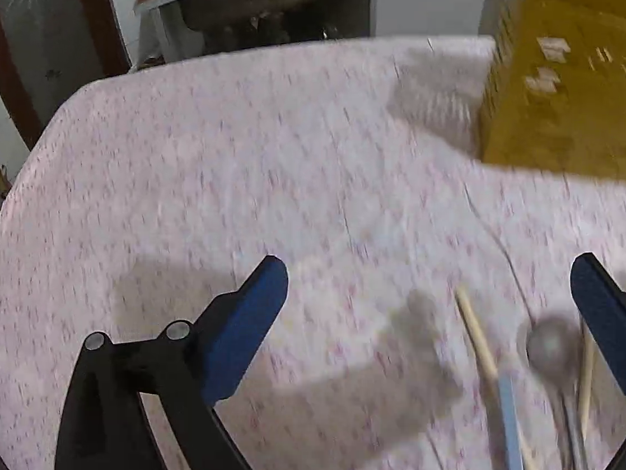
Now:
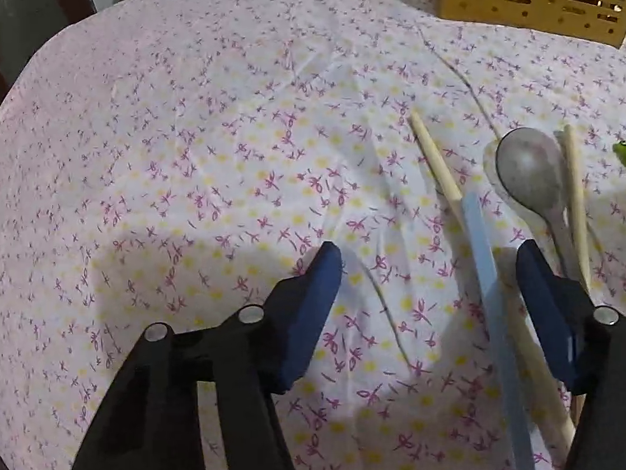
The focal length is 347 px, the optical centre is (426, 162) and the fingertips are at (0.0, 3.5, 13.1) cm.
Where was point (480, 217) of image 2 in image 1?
[510, 389]
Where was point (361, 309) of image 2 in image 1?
[418, 455]
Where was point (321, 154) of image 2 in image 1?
[380, 329]
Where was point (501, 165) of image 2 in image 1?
[531, 345]
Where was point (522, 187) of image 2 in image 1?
[544, 363]
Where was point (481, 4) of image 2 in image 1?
[523, 156]
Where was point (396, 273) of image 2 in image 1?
[444, 430]
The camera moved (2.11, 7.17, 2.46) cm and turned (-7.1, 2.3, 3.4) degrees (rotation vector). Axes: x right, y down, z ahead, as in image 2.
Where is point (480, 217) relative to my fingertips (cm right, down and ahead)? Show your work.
Same point in image 1: (510, 389)
Lens distortion: too large to triangulate
Estimated depth ≈ 13.4 cm
Right of the camera = (x - centre x) · depth / focal length = (480 - 426) · 13.4 / 347 = 2.1 cm
Down from the camera = (y - centre y) · depth / focal length = (217 - 162) · 13.4 / 347 = 2.1 cm
From the fingertips = (right, down, depth) - fingertips = (2.1, 2.1, 13.4) - (0.0, 3.5, 13.1) = (2.1, -1.4, 0.3) cm
Between the fingers? maybe
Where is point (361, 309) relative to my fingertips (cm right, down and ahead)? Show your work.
Same point in image 1: (418, 455)
Lens distortion: too large to triangulate
Estimated depth ≈ 11.1 cm
Right of the camera ≈ -2.2 cm
Down from the camera ≈ 5.1 cm
From the fingertips = (right, down, depth) - fingertips = (-2.2, 5.1, 11.1) - (0.0, 3.5, 13.1) = (-2.2, 1.6, -2.0) cm
Between the fingers? maybe
